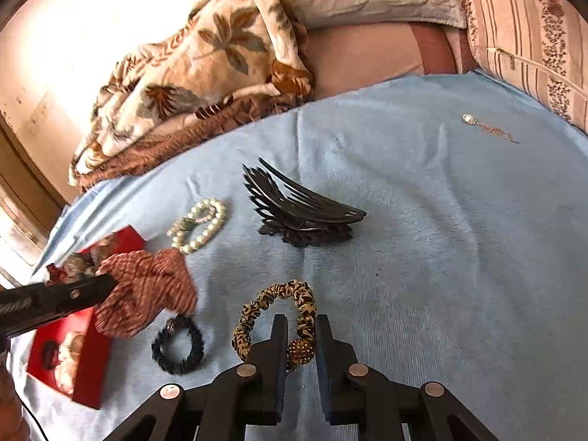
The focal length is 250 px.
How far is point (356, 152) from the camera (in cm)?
26.1
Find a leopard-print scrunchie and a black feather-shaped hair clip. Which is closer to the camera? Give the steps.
Leopard-print scrunchie: pixel (302, 348), depth ~ 11.1 cm
Black feather-shaped hair clip: pixel (306, 219), depth ~ 18.6 cm
Depths: 11.1 < 18.6
Answer: leopard-print scrunchie
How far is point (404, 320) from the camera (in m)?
0.140
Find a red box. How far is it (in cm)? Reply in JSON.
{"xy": [134, 242], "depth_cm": 28.0}
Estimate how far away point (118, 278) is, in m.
0.146
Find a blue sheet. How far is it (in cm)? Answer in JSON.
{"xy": [475, 277], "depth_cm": 13.5}
